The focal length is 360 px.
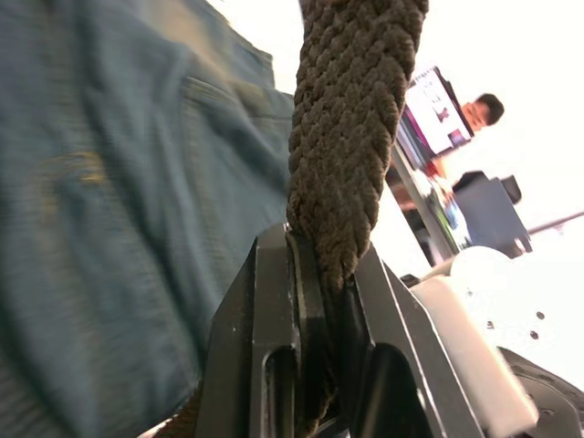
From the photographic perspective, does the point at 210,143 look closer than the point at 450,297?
No

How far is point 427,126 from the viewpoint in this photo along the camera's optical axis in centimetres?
151.7

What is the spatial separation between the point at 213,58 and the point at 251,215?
0.509 feet

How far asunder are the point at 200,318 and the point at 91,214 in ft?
0.26

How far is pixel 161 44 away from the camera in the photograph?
10.37 inches

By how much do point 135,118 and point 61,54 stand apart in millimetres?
50

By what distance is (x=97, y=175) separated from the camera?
19.3 cm

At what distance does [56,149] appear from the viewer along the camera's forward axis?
18.1cm

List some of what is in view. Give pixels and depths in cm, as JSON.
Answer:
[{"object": "braided belt", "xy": [351, 137], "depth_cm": 6.8}]

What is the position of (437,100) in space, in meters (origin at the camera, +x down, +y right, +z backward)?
(-0.496, 0.617, -1.494)

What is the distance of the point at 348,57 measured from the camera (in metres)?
0.07

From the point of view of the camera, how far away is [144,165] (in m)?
0.22

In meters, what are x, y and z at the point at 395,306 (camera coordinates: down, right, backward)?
(0.015, 0.018, -0.062)

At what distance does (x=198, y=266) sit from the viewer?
220mm

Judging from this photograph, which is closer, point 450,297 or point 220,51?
point 450,297

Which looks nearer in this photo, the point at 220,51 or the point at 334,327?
the point at 334,327

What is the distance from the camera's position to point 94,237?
17.8cm

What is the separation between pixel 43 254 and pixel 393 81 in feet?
0.53
